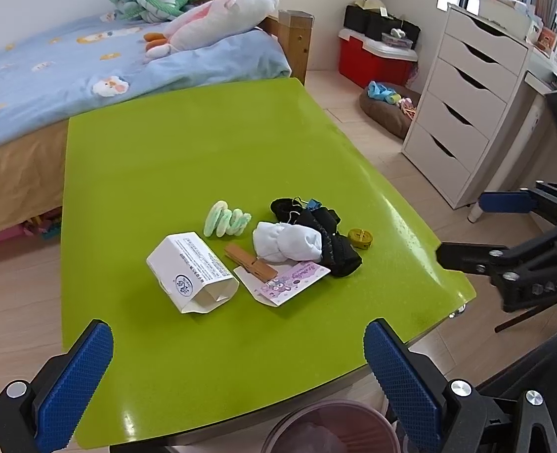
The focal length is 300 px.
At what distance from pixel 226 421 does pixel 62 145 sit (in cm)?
62.8

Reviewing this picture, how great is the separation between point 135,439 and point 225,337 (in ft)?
0.41

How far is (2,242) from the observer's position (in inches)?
26.99

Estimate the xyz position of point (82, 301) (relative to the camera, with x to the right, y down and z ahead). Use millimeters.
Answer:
(-199, 76, 258)

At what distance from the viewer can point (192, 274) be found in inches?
9.57

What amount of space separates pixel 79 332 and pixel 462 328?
890 millimetres

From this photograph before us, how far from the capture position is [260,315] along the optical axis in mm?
278

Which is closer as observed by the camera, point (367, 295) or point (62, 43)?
point (367, 295)

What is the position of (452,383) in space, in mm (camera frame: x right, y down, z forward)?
(53, 44, 70)

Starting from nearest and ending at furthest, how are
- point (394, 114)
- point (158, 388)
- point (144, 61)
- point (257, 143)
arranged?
point (158, 388) → point (257, 143) → point (144, 61) → point (394, 114)

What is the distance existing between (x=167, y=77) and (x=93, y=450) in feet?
2.65

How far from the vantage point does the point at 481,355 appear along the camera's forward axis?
2.189ft

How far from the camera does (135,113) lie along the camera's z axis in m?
0.50

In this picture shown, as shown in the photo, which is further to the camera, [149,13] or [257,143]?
[149,13]

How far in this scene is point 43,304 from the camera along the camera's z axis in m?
0.60

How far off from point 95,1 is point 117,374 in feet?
5.58

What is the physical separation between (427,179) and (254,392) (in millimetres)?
1152

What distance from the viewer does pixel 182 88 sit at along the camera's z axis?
22.44 inches

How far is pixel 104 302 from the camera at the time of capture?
0.26m

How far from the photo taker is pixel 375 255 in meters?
0.34

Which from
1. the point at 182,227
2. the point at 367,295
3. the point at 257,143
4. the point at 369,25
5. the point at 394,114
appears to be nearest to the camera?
the point at 367,295

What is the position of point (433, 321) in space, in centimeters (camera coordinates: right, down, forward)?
(17.3, 10.1, 29.2)

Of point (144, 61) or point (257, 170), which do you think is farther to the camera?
point (144, 61)
